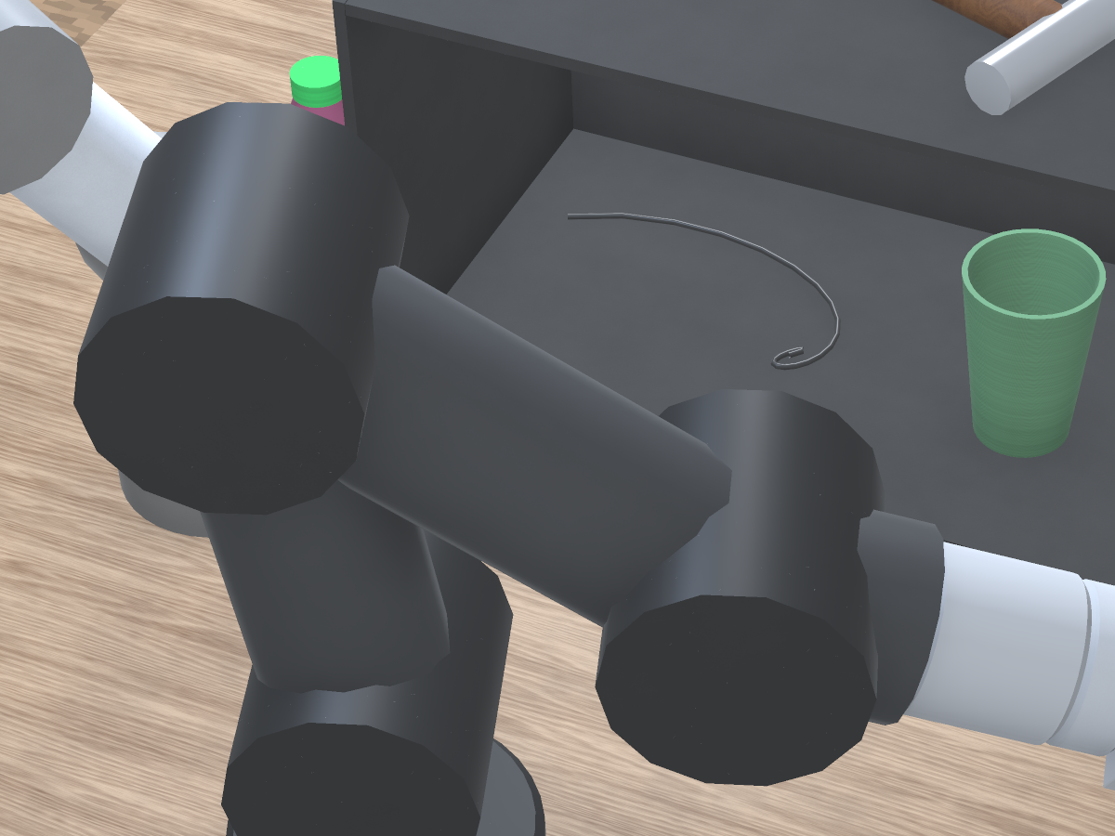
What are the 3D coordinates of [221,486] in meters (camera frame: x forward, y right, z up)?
(1.164, -0.126, -0.026)

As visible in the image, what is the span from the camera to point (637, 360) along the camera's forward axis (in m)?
1.648

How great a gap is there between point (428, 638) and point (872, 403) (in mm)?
417

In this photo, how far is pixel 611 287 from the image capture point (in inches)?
66.70

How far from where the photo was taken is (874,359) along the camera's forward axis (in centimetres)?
164.1

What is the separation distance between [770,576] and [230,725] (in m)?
0.392

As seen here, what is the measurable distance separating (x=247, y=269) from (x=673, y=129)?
2.261 ft

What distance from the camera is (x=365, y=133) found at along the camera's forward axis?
1546 millimetres

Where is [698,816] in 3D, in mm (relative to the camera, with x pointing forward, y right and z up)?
(1418, 64, -183)

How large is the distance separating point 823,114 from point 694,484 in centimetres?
27.3

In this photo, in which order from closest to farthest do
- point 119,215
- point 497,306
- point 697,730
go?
1. point 697,730
2. point 119,215
3. point 497,306

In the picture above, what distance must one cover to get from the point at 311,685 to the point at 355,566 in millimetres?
67

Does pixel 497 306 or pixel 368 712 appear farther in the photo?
pixel 497 306

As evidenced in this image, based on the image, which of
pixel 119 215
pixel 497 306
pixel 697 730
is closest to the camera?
pixel 697 730

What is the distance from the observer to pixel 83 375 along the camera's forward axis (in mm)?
1134

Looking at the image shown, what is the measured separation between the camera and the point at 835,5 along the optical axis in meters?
1.469

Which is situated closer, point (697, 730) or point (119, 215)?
point (697, 730)

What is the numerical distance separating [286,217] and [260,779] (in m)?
0.260

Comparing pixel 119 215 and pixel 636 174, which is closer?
pixel 119 215

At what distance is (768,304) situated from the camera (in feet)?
5.507

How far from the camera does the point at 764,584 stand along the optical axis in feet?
3.827

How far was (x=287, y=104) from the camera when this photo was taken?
1.188 metres

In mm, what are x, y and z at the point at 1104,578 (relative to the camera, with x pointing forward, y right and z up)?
(1513, 267, -78)
